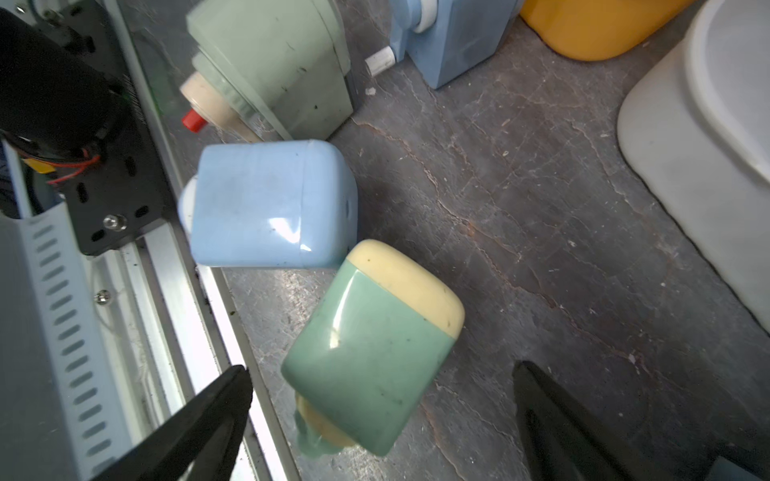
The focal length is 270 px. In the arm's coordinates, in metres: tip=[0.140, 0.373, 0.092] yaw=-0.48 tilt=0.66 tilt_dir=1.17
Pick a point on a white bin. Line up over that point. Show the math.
White bin: at (694, 121)
Where the gripper would land: (381, 383)
Error right in the image ≈ 0.147 m
Error up in the image ≈ 0.106 m
Image right, in the arm's axes = (cos(yaw), sin(yaw)) = (cos(-0.48), sin(-0.48)) = (0.887, -0.462)
Image up, in the arm's axes = (-sin(yaw), cos(yaw)) = (0.462, 0.887)
Move = error right × image right + error up × image up = 0.147 × (0.887, -0.462) + 0.106 × (0.462, 0.887) = (0.179, 0.026) m
New position = tip + move = (0.140, 0.373) + (0.179, 0.026) = (0.319, 0.399) m
Distance to move = √(0.179² + 0.026²) = 0.181 m
Lined up already (within 0.02 m)? 0.181 ≥ 0.02, so no
